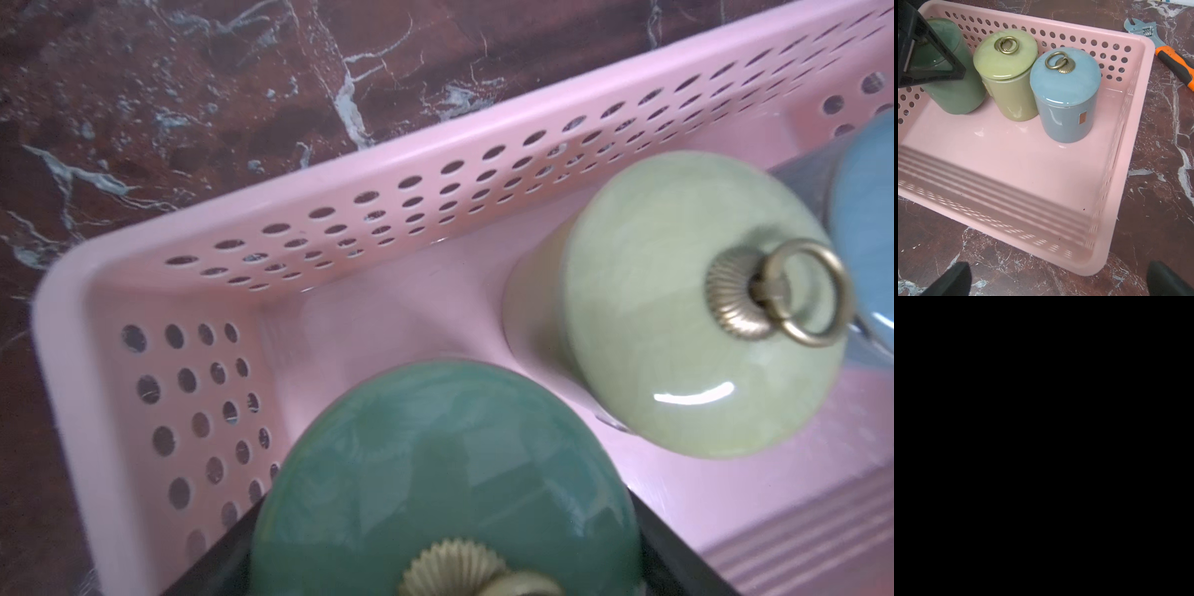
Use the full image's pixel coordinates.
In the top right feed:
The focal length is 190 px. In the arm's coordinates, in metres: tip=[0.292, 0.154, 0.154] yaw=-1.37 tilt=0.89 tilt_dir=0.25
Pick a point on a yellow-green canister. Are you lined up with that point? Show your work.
Yellow-green canister: at (1006, 75)
Where the gripper would land, going straight down: (1062, 265)
Error right in the image ≈ -0.064 m
Error up in the image ≈ 0.181 m
Image right, in the arm's axes = (cos(yaw), sin(yaw)) = (cos(-1.37), sin(-1.37)) = (0.199, -0.980)
Image up, in the arm's axes = (-sin(yaw), cos(yaw)) = (0.980, 0.199)
Move = error right * image right + error up * image up = -0.064 * (0.199, -0.980) + 0.181 * (0.980, 0.199) = (0.165, 0.099) m
New position = tip + move = (0.292, 0.154) + (0.165, 0.099) = (0.457, 0.253) m
Length of the move = sqrt(0.165^2 + 0.099^2) = 0.192 m
Lined up (within 0.02 m)? 0.192 >= 0.02, so no
